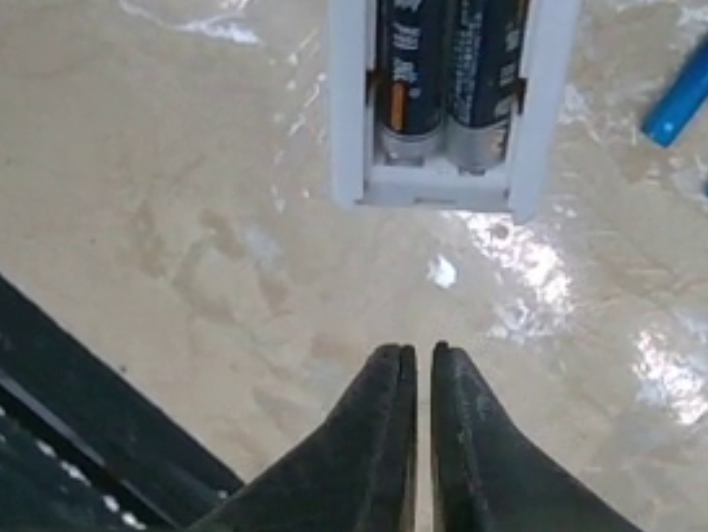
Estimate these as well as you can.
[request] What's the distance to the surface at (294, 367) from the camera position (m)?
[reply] About 0.346 metres.
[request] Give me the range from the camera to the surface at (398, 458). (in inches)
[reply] About 4.0 inches.
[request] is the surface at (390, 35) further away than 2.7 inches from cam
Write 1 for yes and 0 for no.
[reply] 1
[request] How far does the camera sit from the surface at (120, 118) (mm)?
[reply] About 330 millimetres.
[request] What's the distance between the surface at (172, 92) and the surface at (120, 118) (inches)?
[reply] About 0.8 inches.
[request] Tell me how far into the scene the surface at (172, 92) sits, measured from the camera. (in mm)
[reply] About 323 millimetres.
